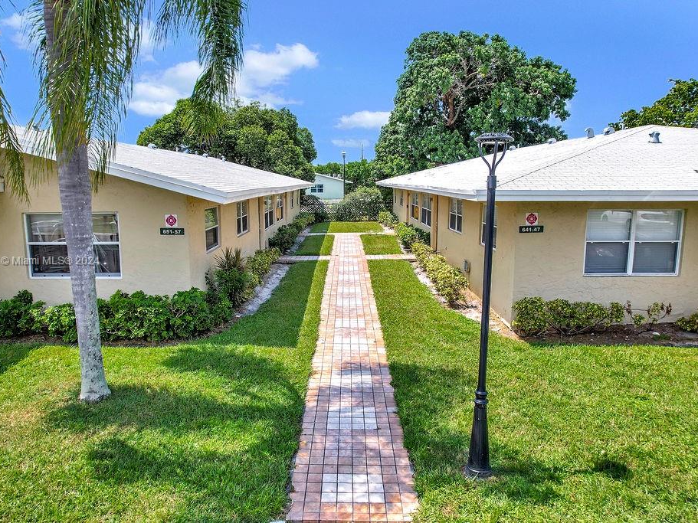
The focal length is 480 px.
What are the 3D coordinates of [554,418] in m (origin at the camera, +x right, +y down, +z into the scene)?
(2.35, 1.80, 5.62)

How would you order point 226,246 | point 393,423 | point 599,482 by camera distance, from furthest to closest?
point 226,246 → point 393,423 → point 599,482

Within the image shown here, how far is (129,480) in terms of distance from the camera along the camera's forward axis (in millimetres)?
4332

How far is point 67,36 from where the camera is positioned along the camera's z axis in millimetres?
4542

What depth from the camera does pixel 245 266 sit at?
1328 centimetres

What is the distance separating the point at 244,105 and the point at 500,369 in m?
39.1

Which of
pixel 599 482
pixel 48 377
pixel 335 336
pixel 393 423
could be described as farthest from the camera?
pixel 335 336

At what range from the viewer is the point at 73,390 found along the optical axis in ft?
20.6

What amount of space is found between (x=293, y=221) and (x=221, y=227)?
590 inches

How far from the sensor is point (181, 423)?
5.38 metres

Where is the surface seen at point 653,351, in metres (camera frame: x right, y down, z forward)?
(4.84, 1.44, 7.87)

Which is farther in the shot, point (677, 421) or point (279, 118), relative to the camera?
point (279, 118)

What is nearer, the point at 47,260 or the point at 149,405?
the point at 149,405

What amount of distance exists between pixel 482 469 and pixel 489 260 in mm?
1936

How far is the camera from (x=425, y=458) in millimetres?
4790

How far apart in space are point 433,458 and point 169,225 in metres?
6.24

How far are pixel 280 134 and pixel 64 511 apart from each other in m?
37.4

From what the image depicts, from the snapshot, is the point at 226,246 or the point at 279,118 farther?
the point at 279,118

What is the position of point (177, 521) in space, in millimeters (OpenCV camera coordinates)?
(-1376, 2088, 3824)

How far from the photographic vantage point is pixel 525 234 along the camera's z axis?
28.6 ft

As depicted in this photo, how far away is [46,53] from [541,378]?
7336mm

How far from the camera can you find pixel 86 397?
235 inches

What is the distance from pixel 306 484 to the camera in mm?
4384
